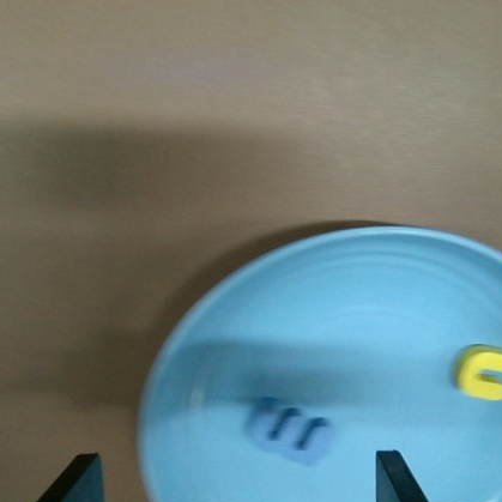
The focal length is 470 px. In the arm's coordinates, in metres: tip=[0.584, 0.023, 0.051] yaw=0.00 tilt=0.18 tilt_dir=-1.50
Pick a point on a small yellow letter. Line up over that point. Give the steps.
Small yellow letter: pixel (477, 360)
Spot straight below the gripper: (244, 388)
Gap right in the picture ~ 0.104 m
Gap up in the picture ~ 0.015 m
Picture right, in the arm's axes = (cos(yaw), sin(yaw)) = (cos(0.00), sin(0.00)) = (1.000, 0.000)
Picture up, in the arm's axes = (-sin(yaw), cos(yaw)) = (0.000, 1.000)
Move = gap right * picture right + gap up * picture up = 0.104 * (1.000, 0.000) + 0.015 * (0.000, 1.000) = (0.104, 0.015) m
Target = tip + move = (0.584, 0.023) + (0.104, 0.015) = (0.688, 0.038) m
Distance to move = sqrt(0.104**2 + 0.015**2) = 0.105 m
Lined up already (within 0.02 m)? 0.105 >= 0.02, so no
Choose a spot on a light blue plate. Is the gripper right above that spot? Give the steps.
Light blue plate: pixel (344, 330)
Spot straight below the gripper: (244, 388)
Gap right in the picture ~ 0.045 m
Gap up in the picture ~ 0.028 m
Picture right, in the arm's axes = (cos(yaw), sin(yaw)) = (cos(0.00), sin(0.00)) = (1.000, 0.000)
Picture up, in the arm's axes = (-sin(yaw), cos(yaw)) = (0.000, 1.000)
Move = gap right * picture right + gap up * picture up = 0.045 * (1.000, 0.000) + 0.028 * (0.000, 1.000) = (0.045, 0.028) m
Target = tip + move = (0.584, 0.023) + (0.045, 0.028) = (0.629, 0.051) m
Distance to move = sqrt(0.045**2 + 0.028**2) = 0.053 m
Lined up (within 0.02 m)? 0.053 >= 0.02, so no
